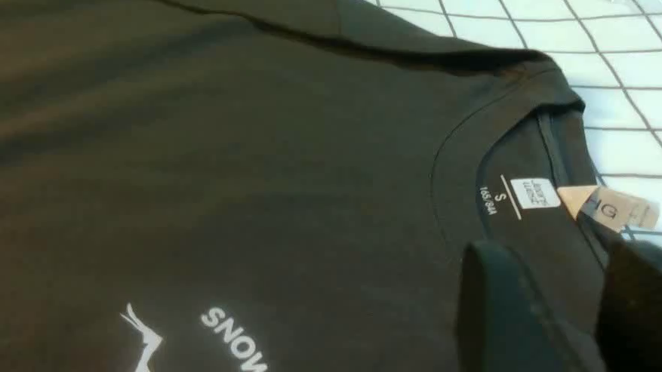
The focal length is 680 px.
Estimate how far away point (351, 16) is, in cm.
44.0
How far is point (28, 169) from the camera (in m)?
0.304
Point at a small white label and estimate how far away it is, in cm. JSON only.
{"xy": [533, 189], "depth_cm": 34.0}
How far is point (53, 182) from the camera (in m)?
0.299
